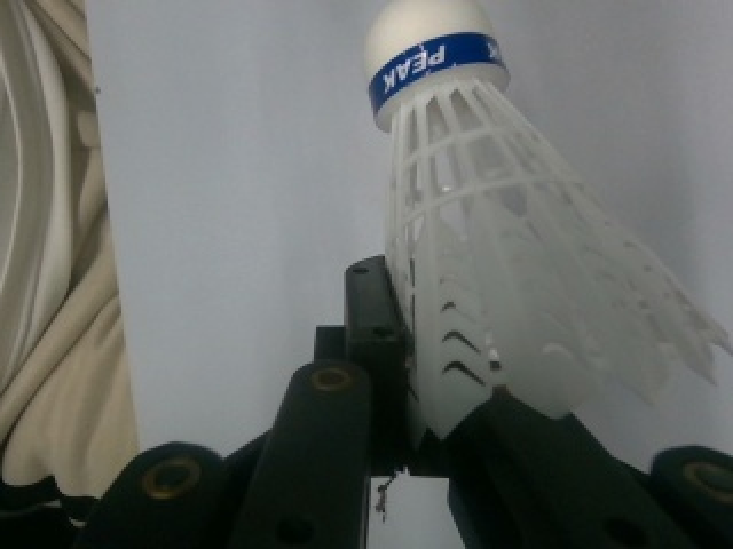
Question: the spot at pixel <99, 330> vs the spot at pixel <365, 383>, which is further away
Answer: the spot at pixel <99, 330>

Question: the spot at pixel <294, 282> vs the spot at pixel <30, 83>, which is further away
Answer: the spot at pixel <30, 83>

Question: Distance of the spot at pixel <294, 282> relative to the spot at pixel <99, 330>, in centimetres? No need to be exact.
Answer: 13 cm

